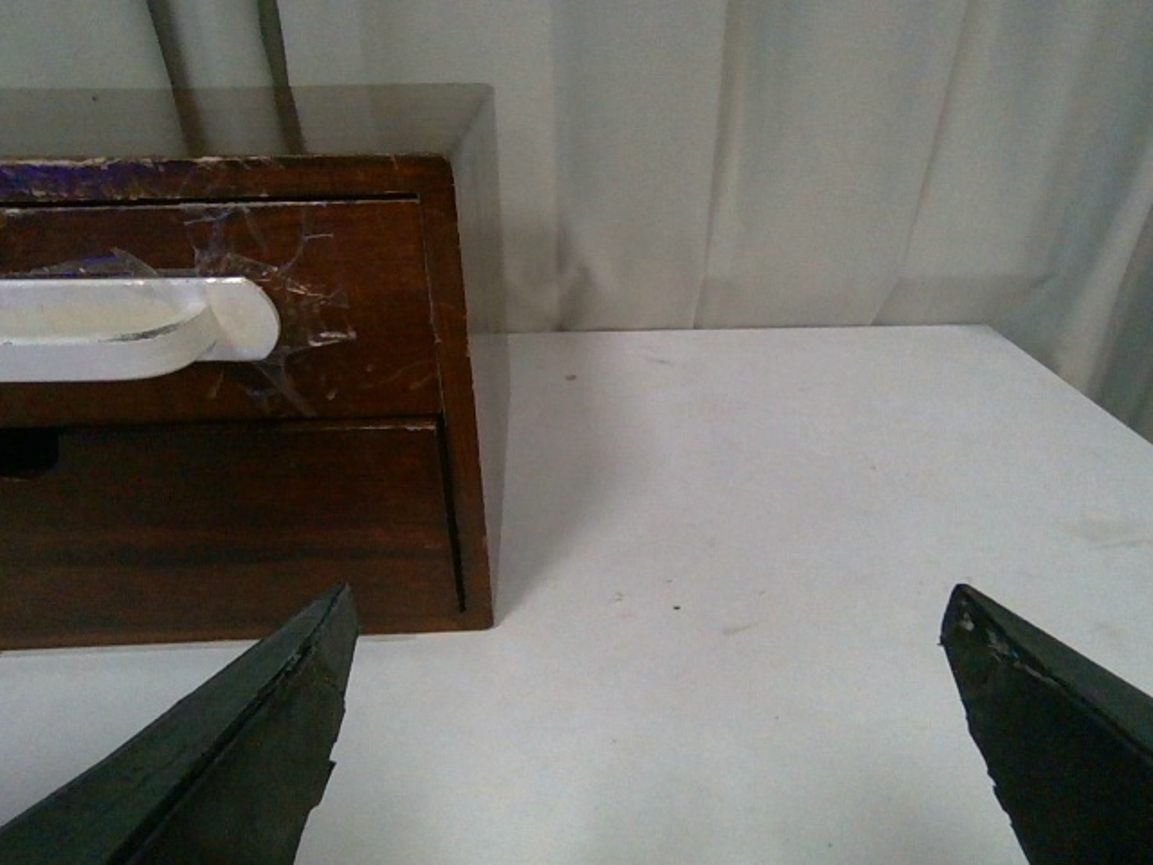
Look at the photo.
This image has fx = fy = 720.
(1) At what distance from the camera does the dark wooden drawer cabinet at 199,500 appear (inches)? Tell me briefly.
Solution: The camera is 11.2 inches from the dark wooden drawer cabinet at 199,500.
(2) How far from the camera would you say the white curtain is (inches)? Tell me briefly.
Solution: About 21.7 inches.
